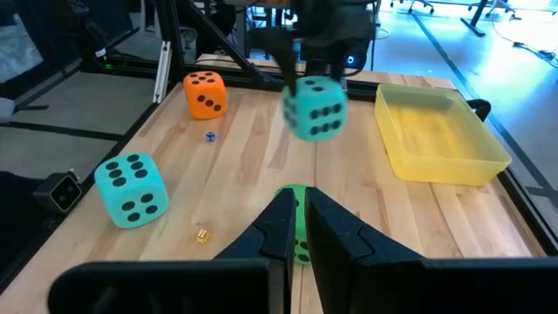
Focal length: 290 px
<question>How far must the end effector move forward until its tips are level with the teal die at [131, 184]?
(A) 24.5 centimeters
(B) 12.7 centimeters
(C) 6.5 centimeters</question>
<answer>(A)</answer>
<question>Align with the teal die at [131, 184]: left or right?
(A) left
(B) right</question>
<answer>(A)</answer>
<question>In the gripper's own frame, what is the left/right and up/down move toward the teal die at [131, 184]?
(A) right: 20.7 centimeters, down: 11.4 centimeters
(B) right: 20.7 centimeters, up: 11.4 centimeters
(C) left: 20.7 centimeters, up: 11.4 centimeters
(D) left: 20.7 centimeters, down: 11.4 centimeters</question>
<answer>(D)</answer>
